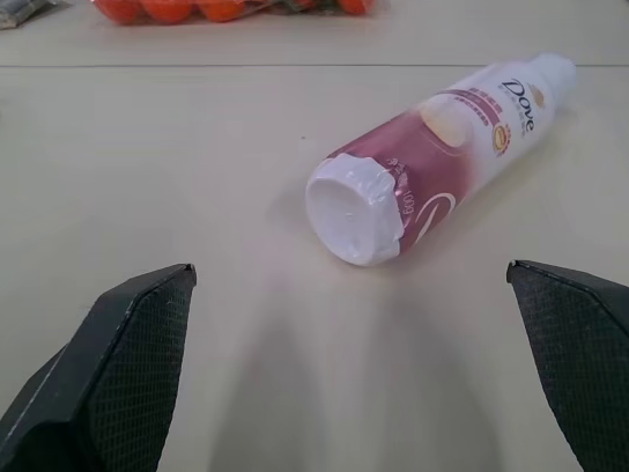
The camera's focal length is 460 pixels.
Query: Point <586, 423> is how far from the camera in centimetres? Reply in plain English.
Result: Point <586, 423> sits about 7.3 cm away.
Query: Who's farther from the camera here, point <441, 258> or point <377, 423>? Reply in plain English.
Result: Point <441, 258> is the more distant one.
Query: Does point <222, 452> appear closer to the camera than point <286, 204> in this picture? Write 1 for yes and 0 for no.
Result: 1
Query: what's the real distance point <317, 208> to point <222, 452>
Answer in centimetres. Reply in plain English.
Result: Straight line: 7.7 cm.
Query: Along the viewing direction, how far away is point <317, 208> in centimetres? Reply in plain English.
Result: Roughly 14.9 cm.
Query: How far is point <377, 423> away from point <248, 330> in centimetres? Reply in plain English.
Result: The distance is about 4.5 cm.
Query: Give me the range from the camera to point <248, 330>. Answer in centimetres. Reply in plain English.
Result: Point <248, 330> sits about 13.3 cm away.
